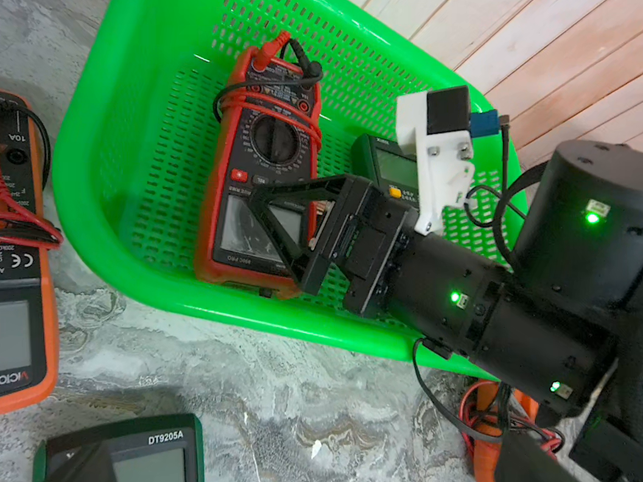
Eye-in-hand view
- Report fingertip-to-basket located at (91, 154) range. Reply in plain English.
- 0.170 metres in a straight line.
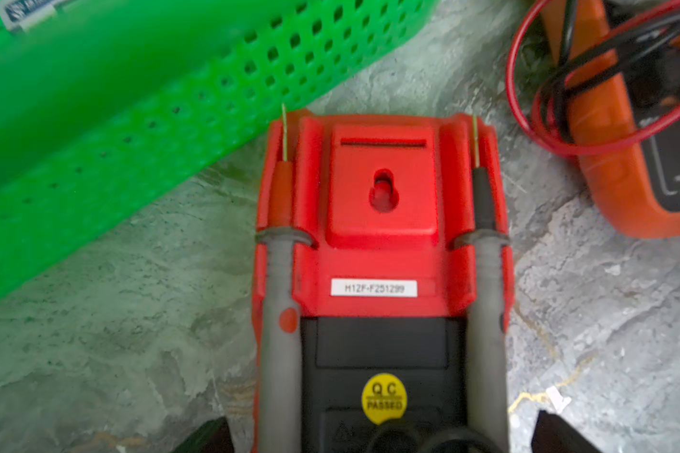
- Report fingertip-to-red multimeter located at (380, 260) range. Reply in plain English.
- 0.047 metres in a straight line.
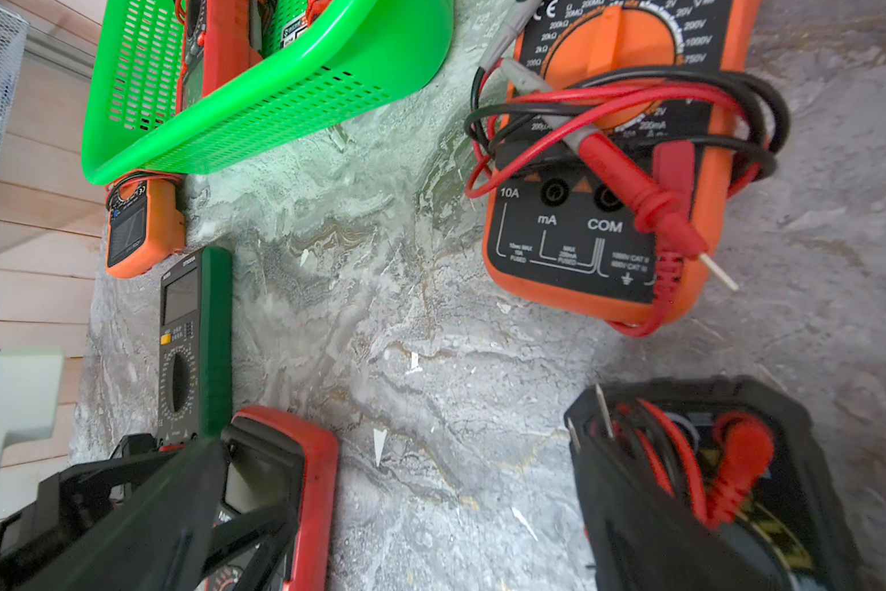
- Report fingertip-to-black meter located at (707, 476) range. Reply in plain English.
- 0.089 metres in a straight line.
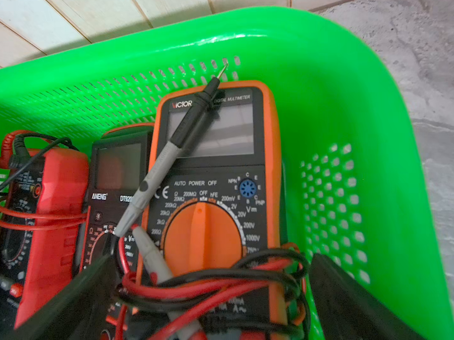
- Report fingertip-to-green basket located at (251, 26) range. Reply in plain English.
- 0.114 metres in a straight line.
